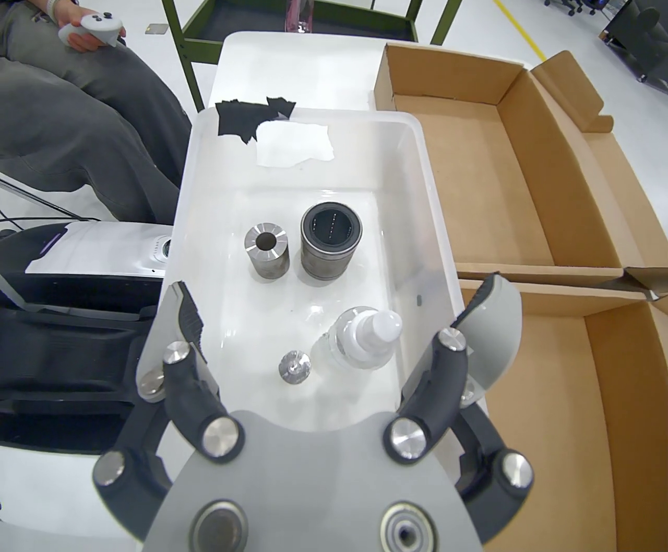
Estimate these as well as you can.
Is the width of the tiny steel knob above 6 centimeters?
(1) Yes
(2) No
2
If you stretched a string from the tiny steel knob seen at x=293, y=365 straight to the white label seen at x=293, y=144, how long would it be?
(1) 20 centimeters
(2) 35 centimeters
1
